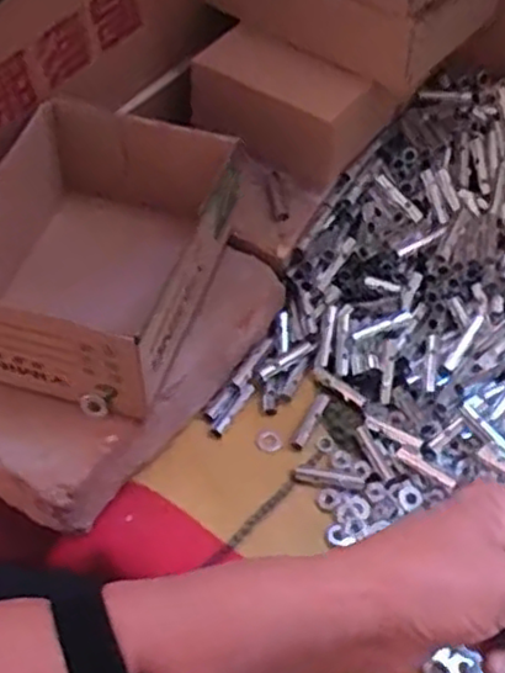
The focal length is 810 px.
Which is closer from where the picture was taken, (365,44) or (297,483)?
(297,483)

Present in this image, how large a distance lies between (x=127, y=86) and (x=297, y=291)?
0.666ft

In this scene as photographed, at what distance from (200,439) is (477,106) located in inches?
13.28

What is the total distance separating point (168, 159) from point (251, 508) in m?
0.24

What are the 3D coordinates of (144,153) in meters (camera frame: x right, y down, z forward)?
(-0.073, -0.124, 0.561)

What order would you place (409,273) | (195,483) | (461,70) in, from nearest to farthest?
1. (195,483)
2. (409,273)
3. (461,70)

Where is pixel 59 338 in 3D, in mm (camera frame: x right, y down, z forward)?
(-104, 1, 435)

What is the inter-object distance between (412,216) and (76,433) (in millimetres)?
289

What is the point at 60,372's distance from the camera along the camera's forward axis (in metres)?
0.47

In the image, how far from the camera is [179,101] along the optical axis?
669 millimetres

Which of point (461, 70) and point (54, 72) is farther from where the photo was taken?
point (461, 70)

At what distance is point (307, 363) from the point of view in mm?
569

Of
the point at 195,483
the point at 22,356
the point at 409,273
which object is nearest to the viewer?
the point at 22,356

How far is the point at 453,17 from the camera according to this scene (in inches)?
22.75

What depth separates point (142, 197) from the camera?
601 millimetres

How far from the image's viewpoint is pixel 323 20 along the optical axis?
0.60 meters

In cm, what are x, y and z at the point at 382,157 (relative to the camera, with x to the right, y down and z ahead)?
(9.8, -13.4, 62.4)

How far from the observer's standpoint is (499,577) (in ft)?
1.01

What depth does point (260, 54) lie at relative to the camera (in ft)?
2.05

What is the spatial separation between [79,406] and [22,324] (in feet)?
0.23

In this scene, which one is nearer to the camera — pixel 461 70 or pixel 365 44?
pixel 365 44

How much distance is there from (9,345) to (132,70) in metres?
0.26

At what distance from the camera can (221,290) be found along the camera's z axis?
1.841 ft
